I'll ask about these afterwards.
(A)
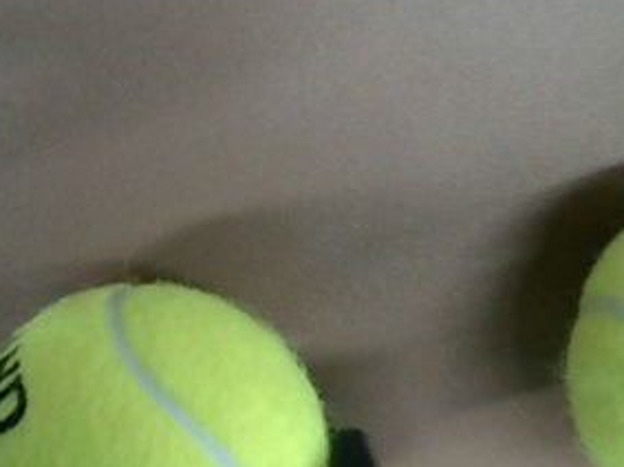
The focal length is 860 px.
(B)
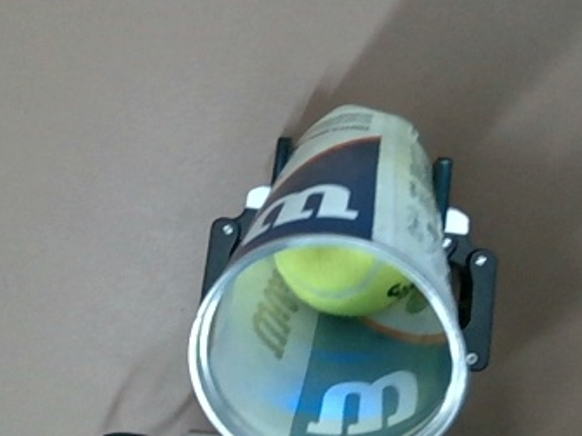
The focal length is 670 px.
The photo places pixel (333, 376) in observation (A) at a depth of 0.179 metres.
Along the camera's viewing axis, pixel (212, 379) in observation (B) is 0.199 metres out.
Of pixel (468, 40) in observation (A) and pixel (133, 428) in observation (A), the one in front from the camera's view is pixel (133, 428) in observation (A).
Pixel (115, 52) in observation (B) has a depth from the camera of 0.370 metres.
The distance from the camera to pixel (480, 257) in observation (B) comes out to 0.313 metres.
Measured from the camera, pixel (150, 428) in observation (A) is 0.125 metres away.
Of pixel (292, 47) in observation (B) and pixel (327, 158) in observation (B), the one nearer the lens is pixel (327, 158) in observation (B).
